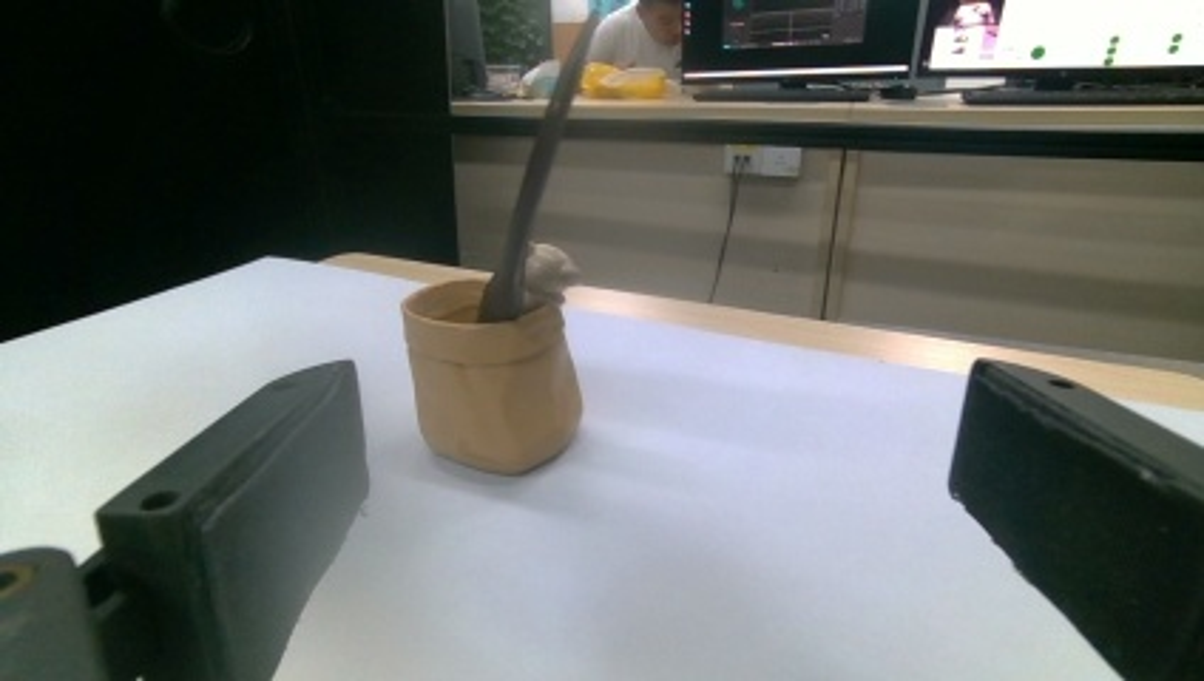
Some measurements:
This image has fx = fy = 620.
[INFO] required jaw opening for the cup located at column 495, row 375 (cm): 8
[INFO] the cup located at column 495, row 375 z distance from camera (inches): 11
